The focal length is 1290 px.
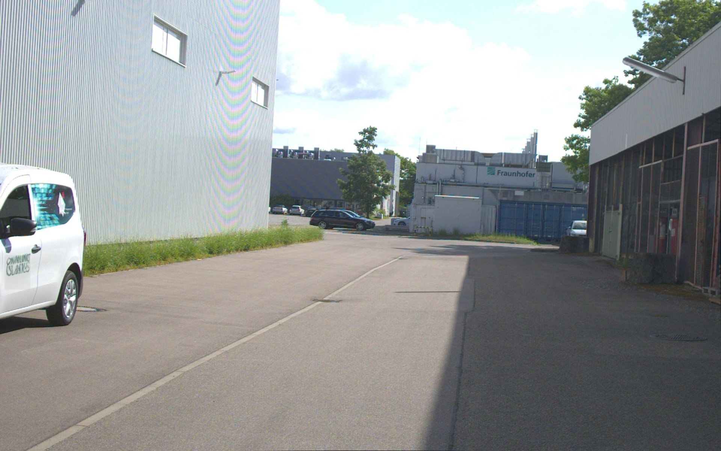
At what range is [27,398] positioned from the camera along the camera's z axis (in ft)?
32.2

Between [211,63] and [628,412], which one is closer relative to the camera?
[628,412]

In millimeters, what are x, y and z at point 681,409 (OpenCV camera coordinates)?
(2625, 1521, 10435)

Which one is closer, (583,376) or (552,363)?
(583,376)

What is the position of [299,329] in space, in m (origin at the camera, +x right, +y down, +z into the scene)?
(-0.77, 1.42, 16.96)

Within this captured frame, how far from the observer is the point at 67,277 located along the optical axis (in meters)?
14.5

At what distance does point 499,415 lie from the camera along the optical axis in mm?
9895

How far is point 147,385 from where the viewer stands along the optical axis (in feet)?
36.0

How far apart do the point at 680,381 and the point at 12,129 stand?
1692 centimetres

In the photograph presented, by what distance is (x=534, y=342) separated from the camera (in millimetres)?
15534

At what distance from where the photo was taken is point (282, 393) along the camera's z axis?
1075cm

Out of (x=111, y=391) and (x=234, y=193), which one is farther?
(x=234, y=193)

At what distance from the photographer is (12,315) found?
1302 cm

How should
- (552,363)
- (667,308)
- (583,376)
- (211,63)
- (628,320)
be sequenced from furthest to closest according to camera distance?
1. (211,63)
2. (667,308)
3. (628,320)
4. (552,363)
5. (583,376)

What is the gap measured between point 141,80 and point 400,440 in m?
27.0

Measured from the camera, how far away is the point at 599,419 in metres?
9.80

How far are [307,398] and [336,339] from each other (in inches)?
203

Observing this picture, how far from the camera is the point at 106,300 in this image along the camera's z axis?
18.8 meters

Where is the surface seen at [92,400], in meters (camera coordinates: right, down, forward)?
(-2.08, 1.40, 10.06)

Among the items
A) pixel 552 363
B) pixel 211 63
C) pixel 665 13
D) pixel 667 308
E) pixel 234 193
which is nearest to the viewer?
pixel 552 363

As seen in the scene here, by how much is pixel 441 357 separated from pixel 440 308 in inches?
299

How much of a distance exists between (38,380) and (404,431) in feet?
11.2

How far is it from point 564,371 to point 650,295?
14086mm
